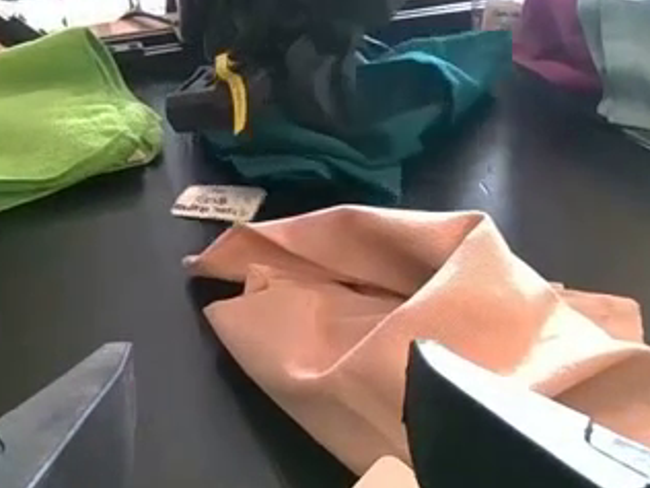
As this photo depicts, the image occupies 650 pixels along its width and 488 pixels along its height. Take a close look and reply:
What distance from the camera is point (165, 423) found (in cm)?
25.1

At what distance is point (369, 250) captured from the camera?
276mm

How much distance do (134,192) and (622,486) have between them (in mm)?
361

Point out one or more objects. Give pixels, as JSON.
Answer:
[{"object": "peach towel", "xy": [445, 328]}]

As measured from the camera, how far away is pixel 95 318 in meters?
0.30

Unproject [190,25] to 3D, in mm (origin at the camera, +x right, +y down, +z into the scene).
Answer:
(-113, -181, 549)

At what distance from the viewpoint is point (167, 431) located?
24.7 centimetres

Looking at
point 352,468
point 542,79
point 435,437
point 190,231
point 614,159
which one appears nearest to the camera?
point 435,437

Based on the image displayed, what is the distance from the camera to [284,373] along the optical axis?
231 mm

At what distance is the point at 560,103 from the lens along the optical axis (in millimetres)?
498

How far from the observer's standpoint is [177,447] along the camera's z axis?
0.24 m

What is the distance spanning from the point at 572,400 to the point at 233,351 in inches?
4.70

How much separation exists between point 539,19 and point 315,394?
0.39 m

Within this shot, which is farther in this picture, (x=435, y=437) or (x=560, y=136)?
(x=560, y=136)

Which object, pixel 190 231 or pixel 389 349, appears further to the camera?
pixel 190 231

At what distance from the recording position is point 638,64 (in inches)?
17.43

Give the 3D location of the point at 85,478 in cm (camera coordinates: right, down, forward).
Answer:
(-2.7, 2.7, 7.3)

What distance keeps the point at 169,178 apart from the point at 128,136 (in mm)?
39
